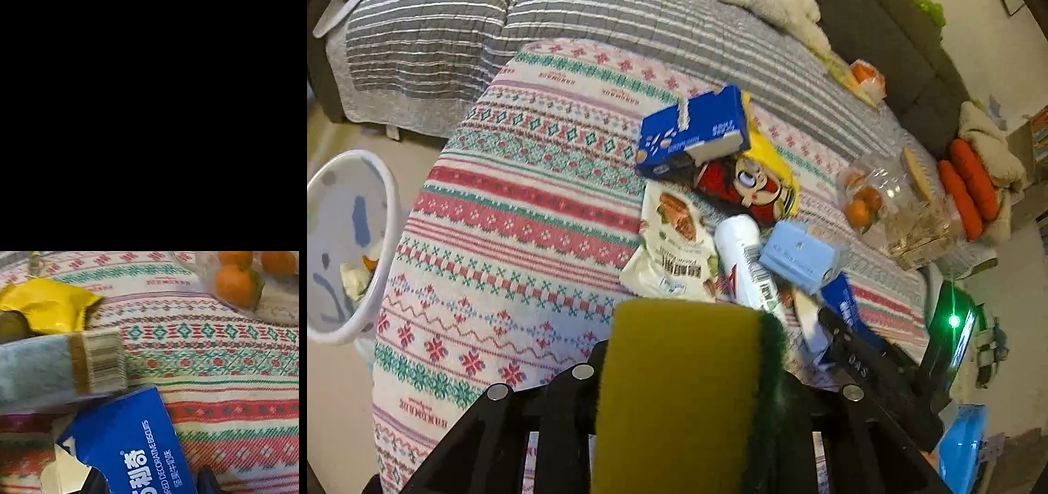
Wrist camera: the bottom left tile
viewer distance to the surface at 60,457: 12.0 centimeters
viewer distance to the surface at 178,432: 13.6 centimeters
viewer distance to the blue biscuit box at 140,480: 10.3 centimeters
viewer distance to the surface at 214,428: 13.6 centimeters
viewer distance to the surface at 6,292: 22.8 centimeters
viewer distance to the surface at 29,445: 13.8 centimeters
